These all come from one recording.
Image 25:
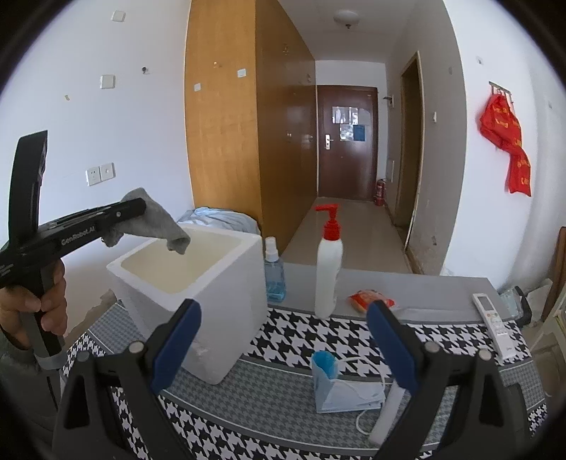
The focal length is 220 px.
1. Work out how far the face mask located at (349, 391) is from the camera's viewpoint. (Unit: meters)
0.223 metres
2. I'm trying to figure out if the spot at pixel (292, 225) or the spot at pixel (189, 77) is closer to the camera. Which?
The spot at pixel (189, 77)
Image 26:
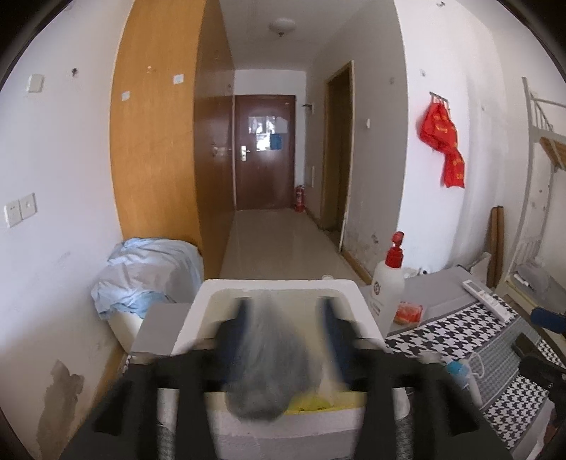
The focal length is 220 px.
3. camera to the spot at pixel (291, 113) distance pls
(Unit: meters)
3.175 metres
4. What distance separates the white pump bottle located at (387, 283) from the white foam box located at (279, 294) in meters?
0.173 metres
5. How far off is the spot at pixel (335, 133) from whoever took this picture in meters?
2.369 metres
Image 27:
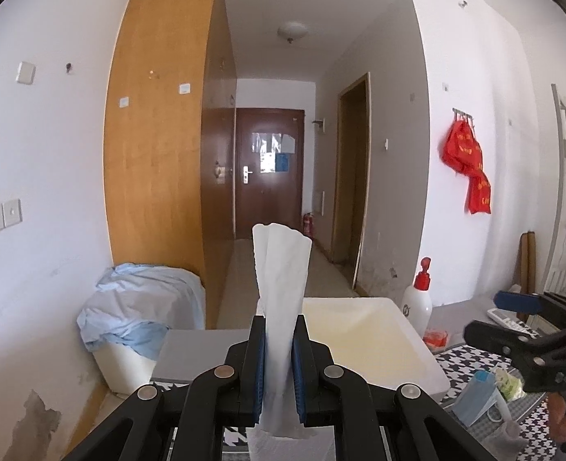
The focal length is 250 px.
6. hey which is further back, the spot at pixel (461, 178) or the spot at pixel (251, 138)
The spot at pixel (251, 138)
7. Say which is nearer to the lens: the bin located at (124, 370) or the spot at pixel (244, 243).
The bin located at (124, 370)
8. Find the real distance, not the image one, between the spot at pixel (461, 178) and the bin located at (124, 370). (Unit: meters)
2.184 metres
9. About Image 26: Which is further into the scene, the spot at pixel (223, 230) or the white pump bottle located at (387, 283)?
The spot at pixel (223, 230)
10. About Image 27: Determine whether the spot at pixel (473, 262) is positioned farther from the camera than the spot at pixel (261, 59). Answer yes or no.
No
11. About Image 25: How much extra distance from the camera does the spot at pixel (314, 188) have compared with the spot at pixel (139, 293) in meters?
3.352 metres
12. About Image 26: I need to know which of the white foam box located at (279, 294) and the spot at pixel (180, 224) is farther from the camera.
The spot at pixel (180, 224)
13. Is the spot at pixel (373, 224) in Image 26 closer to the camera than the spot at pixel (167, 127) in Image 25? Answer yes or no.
No
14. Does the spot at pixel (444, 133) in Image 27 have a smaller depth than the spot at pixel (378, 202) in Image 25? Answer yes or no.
Yes
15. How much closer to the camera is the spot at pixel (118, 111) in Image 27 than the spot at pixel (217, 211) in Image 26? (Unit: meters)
0.862 metres
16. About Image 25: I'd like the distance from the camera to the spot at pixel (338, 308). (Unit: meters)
0.388 metres
